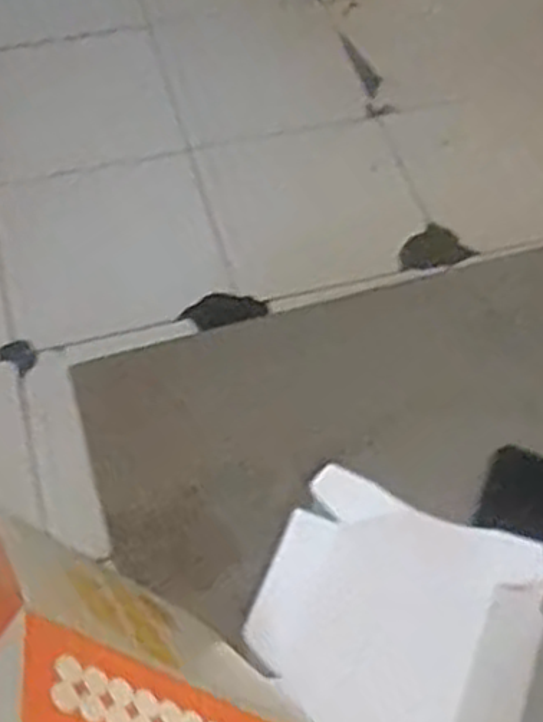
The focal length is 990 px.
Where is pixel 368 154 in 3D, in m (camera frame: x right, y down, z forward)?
(0.179, -0.380, 1.803)

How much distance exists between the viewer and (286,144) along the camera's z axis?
6.061 feet

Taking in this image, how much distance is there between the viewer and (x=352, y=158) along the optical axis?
1.80 metres

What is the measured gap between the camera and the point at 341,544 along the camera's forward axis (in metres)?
0.65

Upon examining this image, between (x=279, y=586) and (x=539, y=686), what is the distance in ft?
0.57

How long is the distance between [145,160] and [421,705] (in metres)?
1.42

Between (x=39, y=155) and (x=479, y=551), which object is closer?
(x=479, y=551)

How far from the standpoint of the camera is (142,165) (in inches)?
73.08

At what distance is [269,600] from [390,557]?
8.4cm

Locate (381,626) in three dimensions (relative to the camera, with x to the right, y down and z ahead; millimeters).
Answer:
(70, 168, 628)

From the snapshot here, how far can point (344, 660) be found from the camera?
61.7cm

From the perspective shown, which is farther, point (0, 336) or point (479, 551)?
point (0, 336)

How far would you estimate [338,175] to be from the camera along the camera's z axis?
1.80 metres

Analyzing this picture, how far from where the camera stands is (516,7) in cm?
175.4

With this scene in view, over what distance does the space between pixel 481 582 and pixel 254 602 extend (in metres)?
0.15

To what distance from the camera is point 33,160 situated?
1874mm

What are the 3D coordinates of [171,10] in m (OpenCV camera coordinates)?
(-0.192, -0.679, 1.908)

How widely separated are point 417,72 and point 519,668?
56.12 inches

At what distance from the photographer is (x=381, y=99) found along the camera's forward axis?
5.932 feet

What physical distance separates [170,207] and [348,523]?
1.25m
